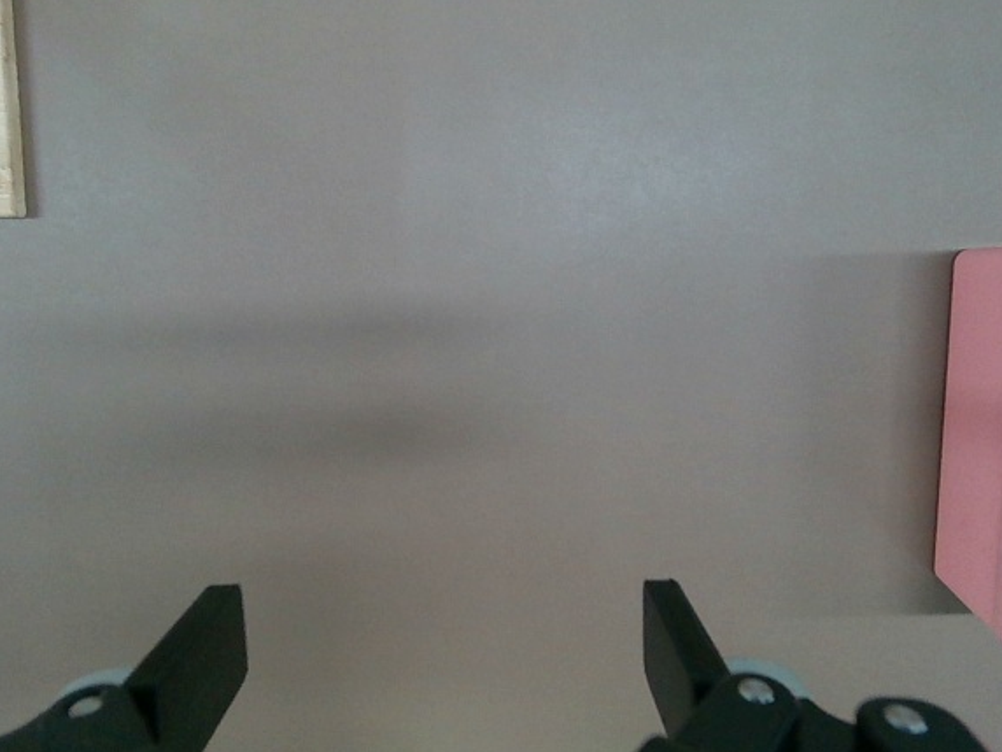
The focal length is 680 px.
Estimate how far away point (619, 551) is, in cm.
62.5
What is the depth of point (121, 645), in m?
0.65
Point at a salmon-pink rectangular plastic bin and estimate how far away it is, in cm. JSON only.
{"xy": [990, 542], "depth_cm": 54.1}
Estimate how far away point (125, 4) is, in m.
0.55
